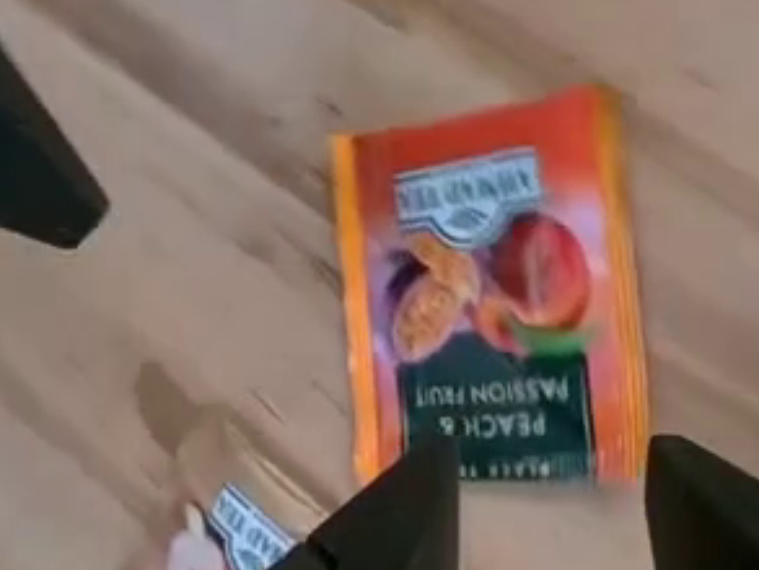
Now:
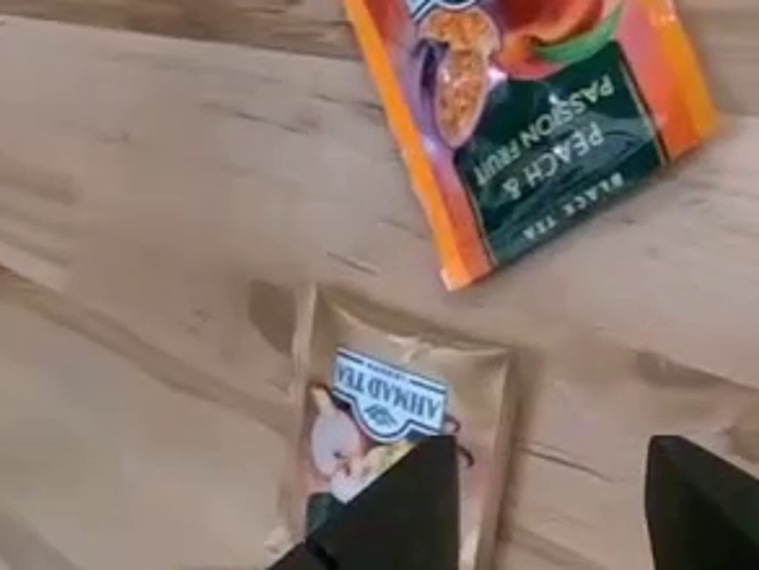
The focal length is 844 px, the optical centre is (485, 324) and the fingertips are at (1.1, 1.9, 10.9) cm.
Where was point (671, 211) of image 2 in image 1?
[583, 510]
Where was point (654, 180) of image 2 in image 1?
[576, 483]
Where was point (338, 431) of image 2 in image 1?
[202, 555]
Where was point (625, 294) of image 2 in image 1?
[520, 554]
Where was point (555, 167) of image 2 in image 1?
[493, 432]
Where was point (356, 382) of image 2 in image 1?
[236, 521]
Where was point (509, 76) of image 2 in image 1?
[477, 331]
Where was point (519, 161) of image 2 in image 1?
[461, 408]
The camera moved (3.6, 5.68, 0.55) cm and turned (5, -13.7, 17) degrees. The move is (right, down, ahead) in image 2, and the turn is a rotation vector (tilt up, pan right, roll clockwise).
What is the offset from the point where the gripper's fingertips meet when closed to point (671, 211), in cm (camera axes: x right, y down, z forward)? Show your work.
Match in image 1: (583, 510)
Lens distortion: small
Corrected for the turn = (583, 510) rotated by (-5, 13.7, -17) degrees = (867, 532)
Parallax in y = 532 - 211 = 321 px
Pixels from centre = 532 - 324 = 208 px
Depth = (focal length × move down - pixels from centre × move ahead) / parallax = (844 × 5.68 - 208 × 0.55) / 321 = (4793.92 - 114.4) / 321 = 4679.52 / 321 = 14.6 cm
Right of the camera = (x - centre x) × depth / focal length = (671 - 485) × 14.6 / 844 = 3.2 cm
Down from the camera = (y - centre y) × depth / focal length = (211 - 324) × 14.6 / 844 = -2.0 cm
Offset = (right, down, depth) - fingertips = (3.2, -2.0, 14.6) - (1.1, 1.9, 10.9) = (2.1, -3.9, 3.7) cm
Is that point where the fingertips would close? no
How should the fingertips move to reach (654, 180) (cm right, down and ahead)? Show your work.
Match in image 1: (576, 483)
Lens distortion: small
Corrected for the turn = (576, 483) rotated by (-5, 13.7, -17) degrees = (850, 505)
Parallax in y = 505 - 180 = 325 px
Pixels from centre = 505 - 324 = 181 px
Depth = (focal length × move down - pixels from centre × move ahead) / parallax = (844 × 5.68 - 181 × 0.55) / 325 = (4793.92 - 99.55) / 325 = 4694.37 / 325 = 14.4 cm
Right of the camera = (x - centre x) × depth / focal length = (654 - 485) × 14.4 / 844 = 2.9 cm
Down from the camera = (y - centre y) × depth / focal length = (180 - 324) × 14.4 / 844 = -2.5 cm
Offset = (right, down, depth) - fingertips = (2.9, -2.5, 14.4) - (1.1, 1.9, 10.9) = (1.8, -4.4, 3.5) cm
Is that point where the fingertips would close? no
